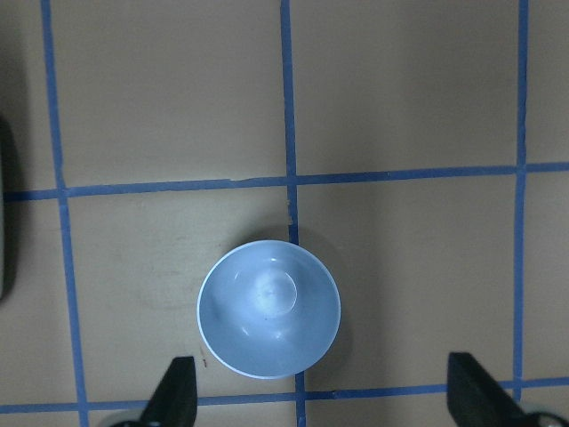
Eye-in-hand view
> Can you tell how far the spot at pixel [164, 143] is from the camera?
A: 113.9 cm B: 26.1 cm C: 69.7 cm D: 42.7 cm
D
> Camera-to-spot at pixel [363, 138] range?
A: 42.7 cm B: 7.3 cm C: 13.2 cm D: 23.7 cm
A
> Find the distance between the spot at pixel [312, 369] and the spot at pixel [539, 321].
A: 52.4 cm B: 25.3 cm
B
